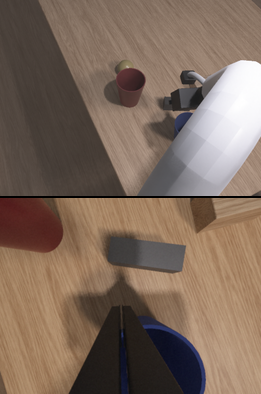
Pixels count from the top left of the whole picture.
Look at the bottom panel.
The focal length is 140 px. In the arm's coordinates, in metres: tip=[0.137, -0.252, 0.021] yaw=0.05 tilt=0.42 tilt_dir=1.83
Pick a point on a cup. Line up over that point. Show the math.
Cup: at (13, 214)
Where the gripper would land: (127, 298)
Error right in the image ≈ -0.087 m
Error up in the image ≈ 0.082 m
Image right, in the arm's axes = (cos(yaw), sin(yaw)) = (cos(0.05), sin(0.05)) = (0.999, 0.050)
Image up, in the arm's axes = (-sin(yaw), cos(yaw)) = (-0.050, 0.999)
Move = error right × image right + error up × image up = -0.087 × (0.999, 0.050) + 0.082 × (-0.050, 0.999) = (-0.091, 0.078) m
Target = tip + move = (0.137, -0.252) + (-0.091, 0.078) = (0.046, -0.174) m
Length of the move = √((-0.091)² + 0.078²) = 0.120 m
Lined up already (within 0.02 m)? 0.120 ≥ 0.02, so no
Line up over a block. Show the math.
Block: at (146, 255)
Where the gripper would land: (127, 298)
Error right in the image ≈ 0.028 m
Error up in the image ≈ 0.053 m
Image right, in the arm's axes = (cos(yaw), sin(yaw)) = (cos(0.05), sin(0.05)) = (0.999, 0.050)
Image up, in the arm's axes = (-sin(yaw), cos(yaw)) = (-0.050, 0.999)
Move = error right × image right + error up × image up = 0.028 × (0.999, 0.050) + 0.053 × (-0.050, 0.999) = (0.025, 0.054) m
Target = tip + move = (0.137, -0.252) + (0.025, 0.054) = (0.162, -0.198) m
Length of the move = √(0.025² + 0.054²) = 0.060 m
Lined up already (within 0.02 m)? 0.060 ≥ 0.02, so no
